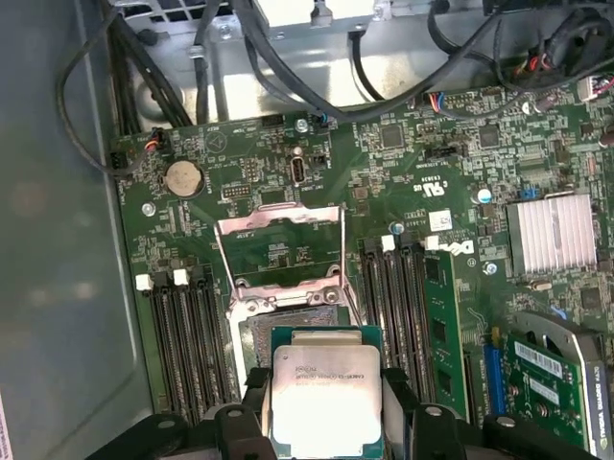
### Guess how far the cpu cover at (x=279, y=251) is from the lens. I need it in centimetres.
Its depth is about 22 centimetres.

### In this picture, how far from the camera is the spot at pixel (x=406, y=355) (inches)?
Close to 9 inches.

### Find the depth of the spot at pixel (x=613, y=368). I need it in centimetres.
That's 23 centimetres.

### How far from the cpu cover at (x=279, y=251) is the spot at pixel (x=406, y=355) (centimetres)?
Roughly 10 centimetres in a straight line.

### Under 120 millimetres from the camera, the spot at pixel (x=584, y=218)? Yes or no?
No.

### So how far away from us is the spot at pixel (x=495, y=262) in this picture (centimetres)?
The camera is 23 centimetres from the spot at pixel (x=495, y=262).

